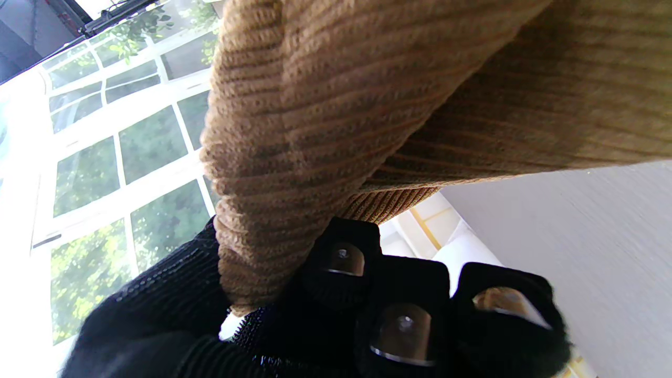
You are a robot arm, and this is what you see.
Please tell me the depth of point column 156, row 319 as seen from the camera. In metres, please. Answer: Roughly 0.081 metres.
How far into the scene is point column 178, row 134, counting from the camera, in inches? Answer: Around 27.6 inches.
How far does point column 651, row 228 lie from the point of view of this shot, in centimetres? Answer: 23.1 centimetres or so.
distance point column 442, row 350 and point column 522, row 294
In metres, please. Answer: ~0.029 metres
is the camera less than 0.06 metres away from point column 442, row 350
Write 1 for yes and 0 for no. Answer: 0
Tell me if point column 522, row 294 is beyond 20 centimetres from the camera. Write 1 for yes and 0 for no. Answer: 0
